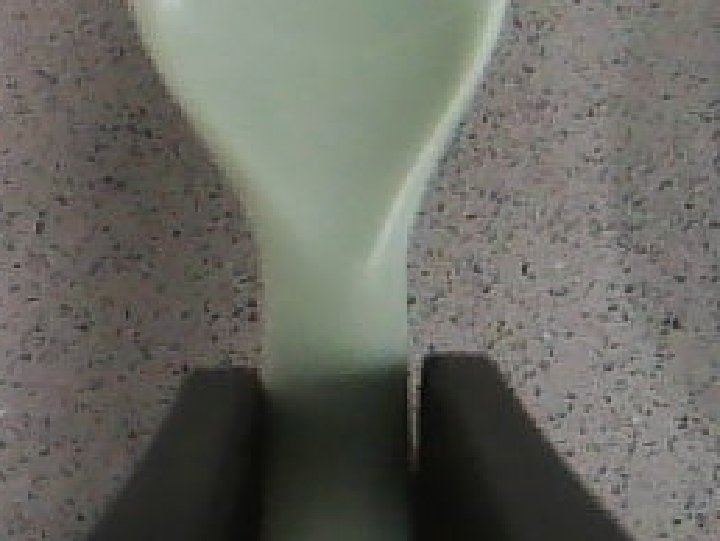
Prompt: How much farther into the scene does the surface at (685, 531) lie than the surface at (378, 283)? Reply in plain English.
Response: 25.6 cm.

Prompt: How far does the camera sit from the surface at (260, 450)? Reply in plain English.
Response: 10.8 cm from the camera.

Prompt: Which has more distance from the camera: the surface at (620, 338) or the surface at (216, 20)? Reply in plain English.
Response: The surface at (620, 338) sits farther back.

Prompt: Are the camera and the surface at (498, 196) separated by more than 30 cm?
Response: yes

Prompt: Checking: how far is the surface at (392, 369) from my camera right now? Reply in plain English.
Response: Around 11.4 cm.

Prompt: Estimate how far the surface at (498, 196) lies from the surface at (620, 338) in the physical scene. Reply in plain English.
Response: Just about 5.1 cm.

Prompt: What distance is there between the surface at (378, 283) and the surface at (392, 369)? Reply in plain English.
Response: roughly 0.7 cm

